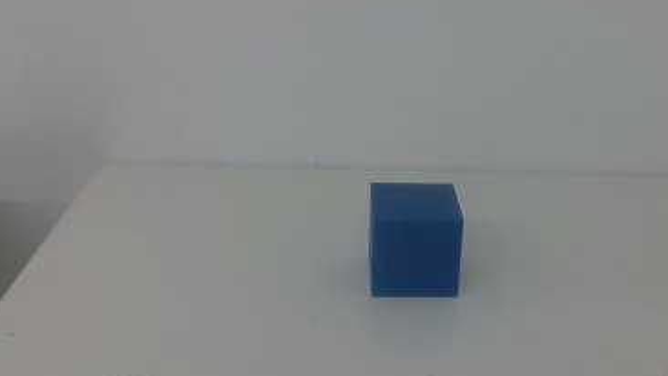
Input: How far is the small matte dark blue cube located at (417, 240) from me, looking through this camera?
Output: 46.7 centimetres.
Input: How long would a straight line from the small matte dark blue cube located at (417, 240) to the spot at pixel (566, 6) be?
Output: 23.6 centimetres.
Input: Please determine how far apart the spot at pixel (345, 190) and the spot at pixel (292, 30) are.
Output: 12.4 centimetres.
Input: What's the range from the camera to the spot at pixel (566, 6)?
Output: 59.1 centimetres.
